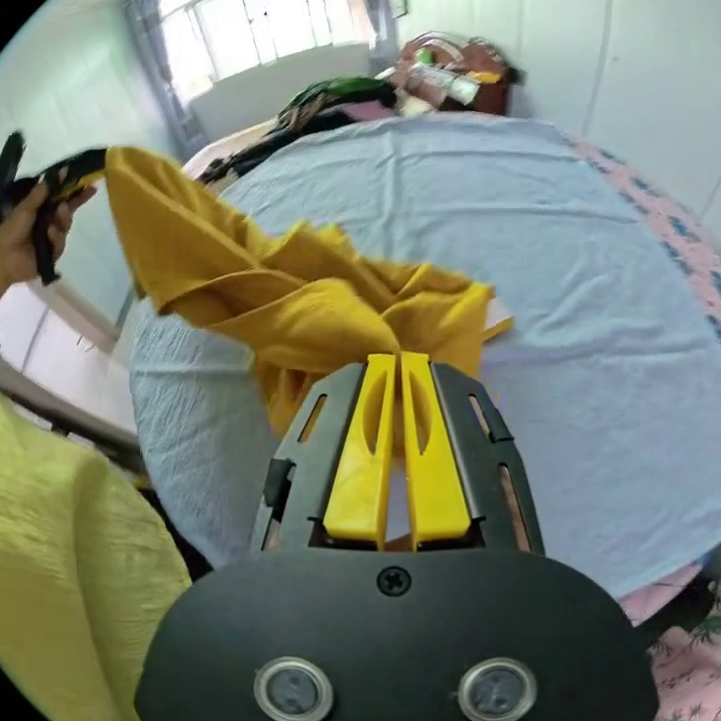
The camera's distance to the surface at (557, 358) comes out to 284 mm.
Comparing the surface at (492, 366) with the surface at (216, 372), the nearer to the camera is the surface at (492, 366).
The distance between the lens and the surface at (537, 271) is 347 mm.
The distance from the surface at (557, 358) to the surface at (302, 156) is 831 mm.
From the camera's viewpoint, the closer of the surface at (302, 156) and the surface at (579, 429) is the surface at (579, 429).
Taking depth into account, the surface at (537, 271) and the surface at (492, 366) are 180 mm apart.
